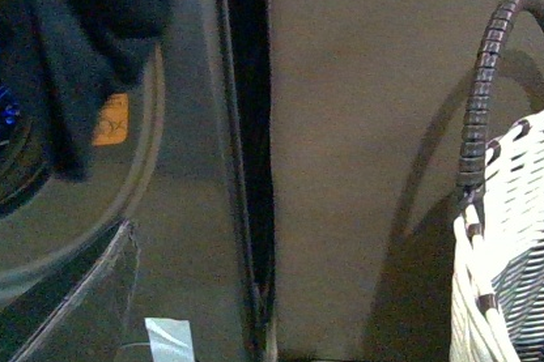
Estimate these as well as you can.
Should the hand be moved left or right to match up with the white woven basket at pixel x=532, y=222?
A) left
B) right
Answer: B
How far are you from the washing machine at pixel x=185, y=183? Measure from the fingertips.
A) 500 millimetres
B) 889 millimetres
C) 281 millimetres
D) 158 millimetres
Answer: C
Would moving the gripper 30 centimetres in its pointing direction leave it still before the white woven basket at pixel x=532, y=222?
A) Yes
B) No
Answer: B
